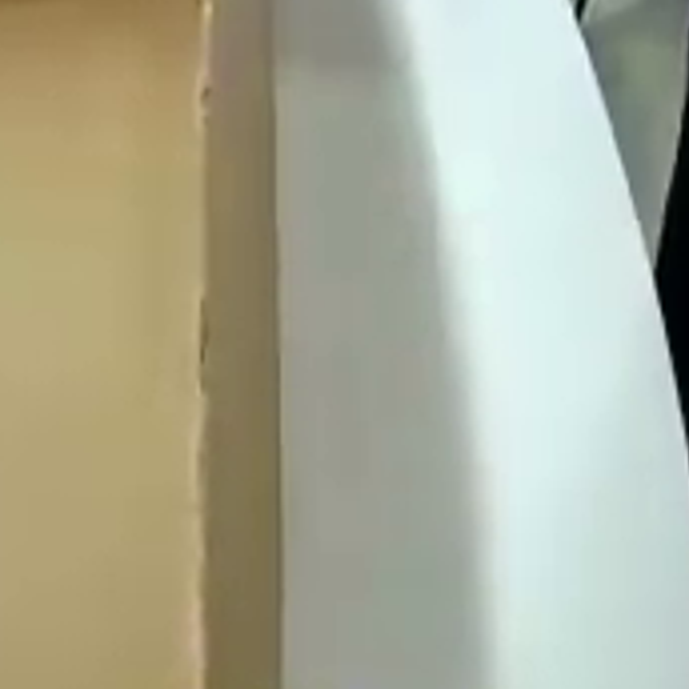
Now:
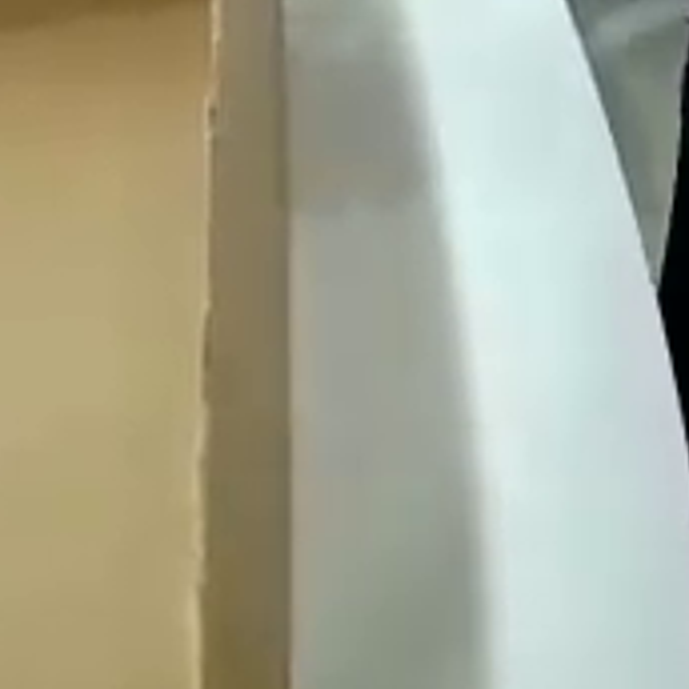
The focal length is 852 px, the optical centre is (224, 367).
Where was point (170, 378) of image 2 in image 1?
[156, 364]
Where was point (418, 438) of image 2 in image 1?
[411, 424]
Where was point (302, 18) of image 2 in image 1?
out of view
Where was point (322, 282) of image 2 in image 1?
[312, 263]
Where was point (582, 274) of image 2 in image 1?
[579, 254]
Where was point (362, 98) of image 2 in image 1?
[352, 72]
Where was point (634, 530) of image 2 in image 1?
[632, 519]
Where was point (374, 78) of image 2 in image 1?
[364, 52]
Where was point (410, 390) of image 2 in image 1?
[402, 375]
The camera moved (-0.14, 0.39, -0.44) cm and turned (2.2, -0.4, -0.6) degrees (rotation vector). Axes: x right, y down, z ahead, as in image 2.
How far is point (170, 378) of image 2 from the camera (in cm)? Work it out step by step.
Same point in image 1: (156, 364)
Lens distortion: small
Without the rotation = (156, 364) rotated by (-2.2, 0.4, 0.6) degrees = (162, 396)
Parallax in y = 396 − 378 = 18 px
Pixels from centre = 396 − 367 = 29 px
Depth = (focal length × move down − pixels from centre × move ahead) ÷ parallax = (852 × 0.39 − 29 × (-0.44)) ÷ 18 = (332.28 − (-12.76)) ÷ 18 = 345.04 ÷ 18 = 19.2 cm
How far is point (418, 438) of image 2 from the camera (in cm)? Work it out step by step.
Same point in image 1: (411, 424)
Lens distortion: small
Without the rotation = (411, 424) rotated by (-2.2, 0.4, 0.6) degrees = (417, 459)
Parallax in y = 459 − 438 = 21 px
Pixels from centre = 459 − 367 = 92 px
Depth = (focal length × move down − pixels from centre × move ahead) ÷ parallax = (852 × 0.39 − 92 × (-0.44)) ÷ 21 = (332.28 − (-40.48)) ÷ 21 = 372.76 ÷ 21 = 17.8 cm
